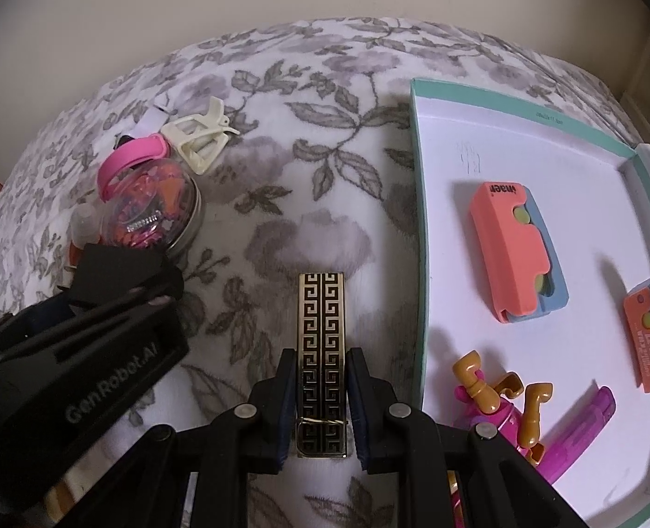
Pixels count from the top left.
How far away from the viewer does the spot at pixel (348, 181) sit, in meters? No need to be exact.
0.16 m

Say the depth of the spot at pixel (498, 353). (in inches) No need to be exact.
4 in

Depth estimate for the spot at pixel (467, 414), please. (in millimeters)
91 mm

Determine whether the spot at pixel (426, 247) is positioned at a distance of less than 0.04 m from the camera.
no

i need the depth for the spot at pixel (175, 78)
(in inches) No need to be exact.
10 in

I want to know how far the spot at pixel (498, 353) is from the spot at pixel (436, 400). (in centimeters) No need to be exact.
4 cm

